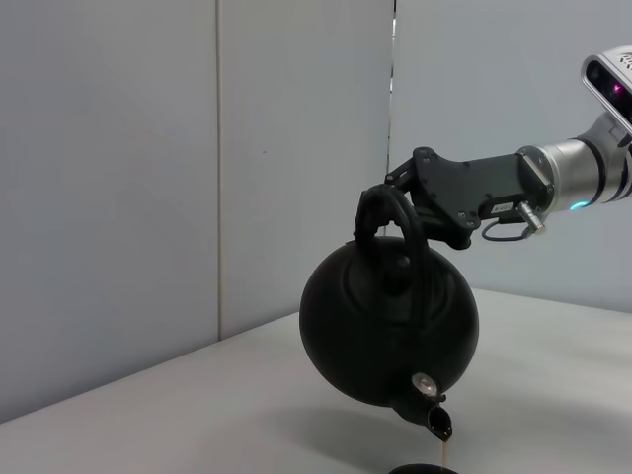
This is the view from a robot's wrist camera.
the spot at (118, 347) further than 0.3 m from cam
Write 1 for yes and 0 for no.
1
Where in the image can you see the arched black handle?
(412, 235)
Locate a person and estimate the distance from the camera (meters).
I can't answer that: there isn't a person in the photo.
Report the depth value at the teapot.
0.380 m
